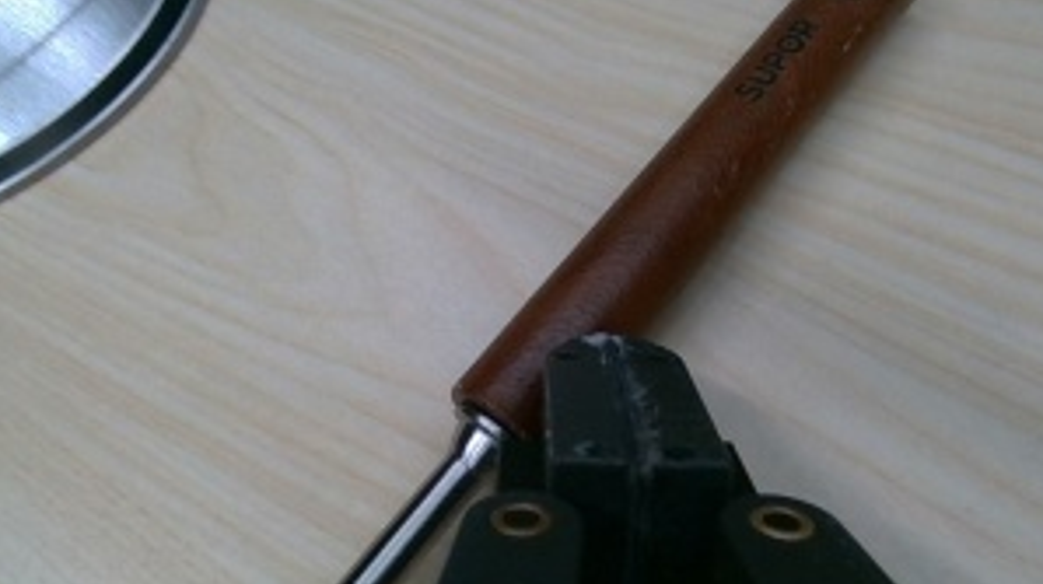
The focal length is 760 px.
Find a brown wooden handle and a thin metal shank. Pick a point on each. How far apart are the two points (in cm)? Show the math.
Brown wooden handle: pixel (621, 274), depth ~ 9.7 cm
Thin metal shank: pixel (411, 529), depth ~ 11.4 cm
Offset in the image plane ~ 4.7 cm
Depth offset = 11.4 - 9.7 = 1.7 cm
Distance = sqrt(offset in the image plane**2 + depth offset**2) = sqrt(4.7**2 + 1.7**2) = 5.0 cm
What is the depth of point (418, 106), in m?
0.154
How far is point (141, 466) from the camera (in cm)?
12.3
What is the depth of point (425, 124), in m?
0.152
